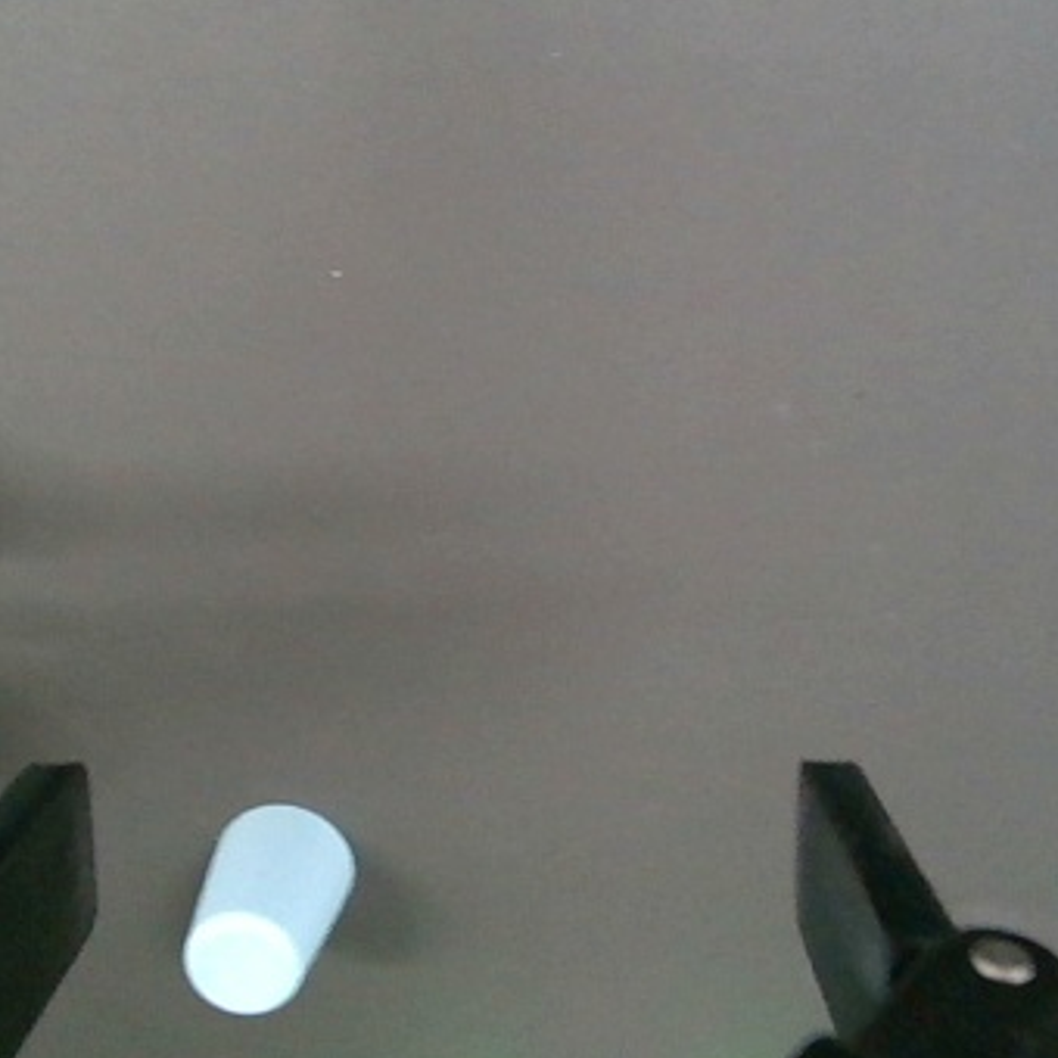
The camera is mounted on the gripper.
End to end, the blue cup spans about 10.4 centimetres.
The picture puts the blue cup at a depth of 58.2 centimetres.
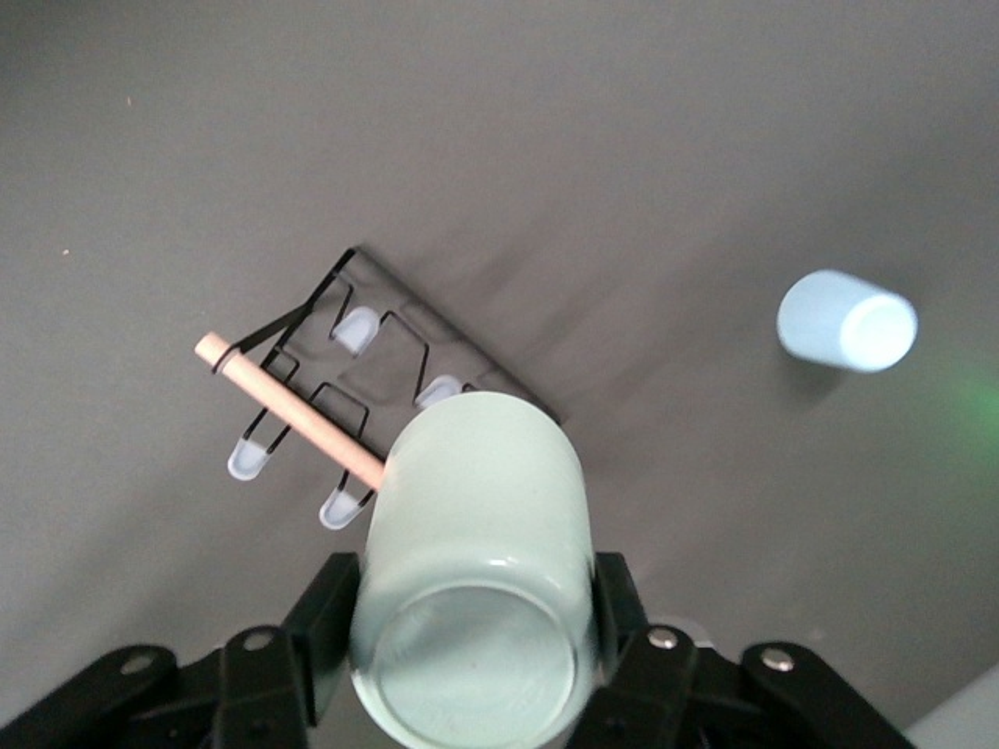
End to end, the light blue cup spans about 10.2 centimetres.
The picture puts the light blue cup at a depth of 43.1 centimetres.
